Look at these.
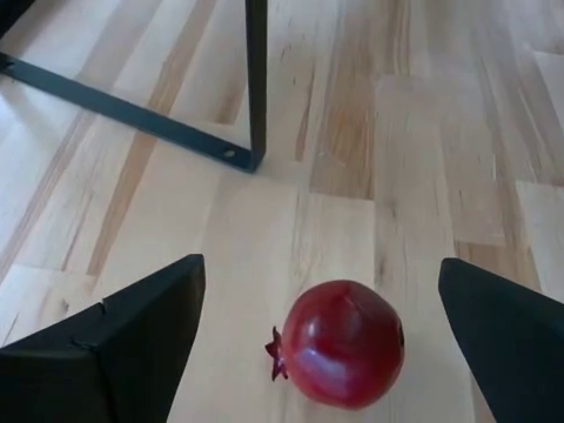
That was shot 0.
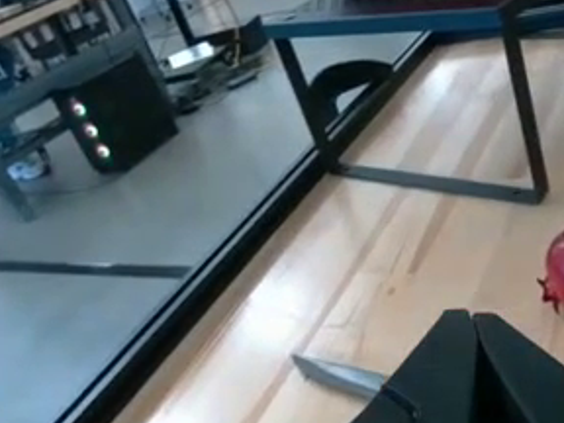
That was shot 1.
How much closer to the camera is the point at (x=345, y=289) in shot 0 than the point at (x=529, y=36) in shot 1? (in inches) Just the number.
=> 21.5
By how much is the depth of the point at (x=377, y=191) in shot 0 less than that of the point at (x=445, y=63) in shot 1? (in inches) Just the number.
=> 19.2
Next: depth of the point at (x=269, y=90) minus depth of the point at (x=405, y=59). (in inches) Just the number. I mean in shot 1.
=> 124.7
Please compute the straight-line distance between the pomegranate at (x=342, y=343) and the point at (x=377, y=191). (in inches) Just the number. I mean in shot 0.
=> 4.5
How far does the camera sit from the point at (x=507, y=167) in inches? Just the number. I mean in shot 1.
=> 18.2
